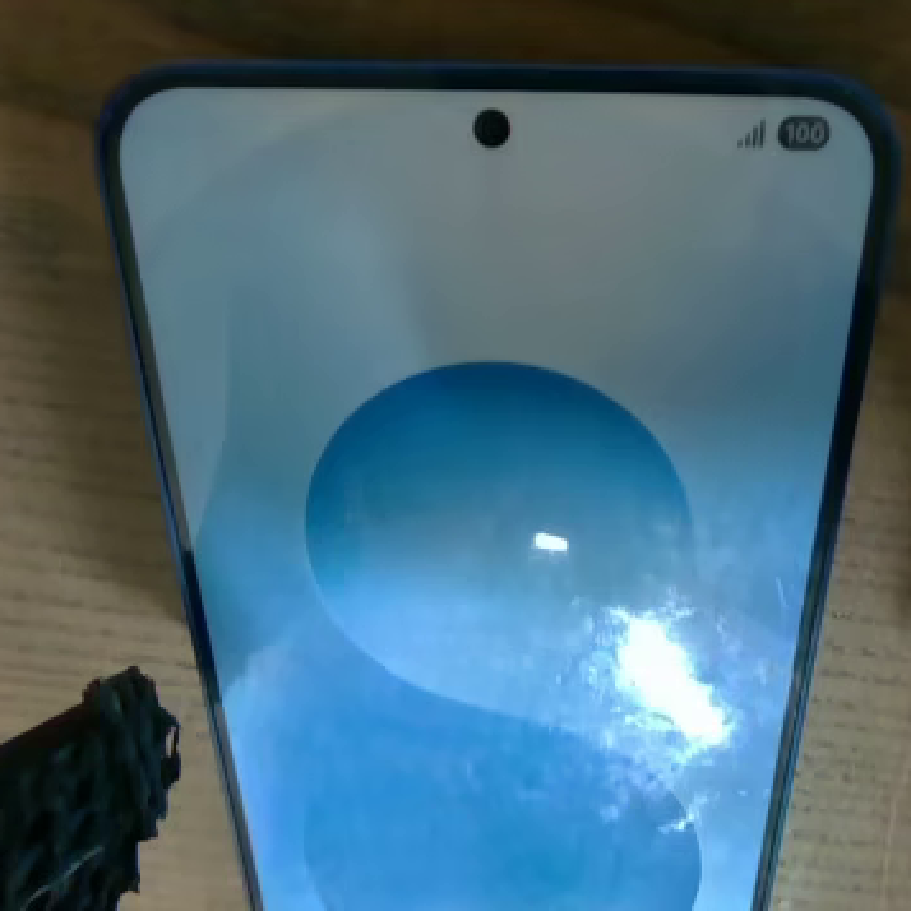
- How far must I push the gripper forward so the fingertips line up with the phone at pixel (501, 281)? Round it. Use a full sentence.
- Counting only the direction the gripper points, the phone at pixel (501, 281) is ahead of the jaw tips by 1 cm.
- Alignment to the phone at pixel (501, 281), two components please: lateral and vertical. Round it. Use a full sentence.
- Relative to where the gripper currently aims, the phone at pixel (501, 281) lies 0 cm left and 5 cm up.
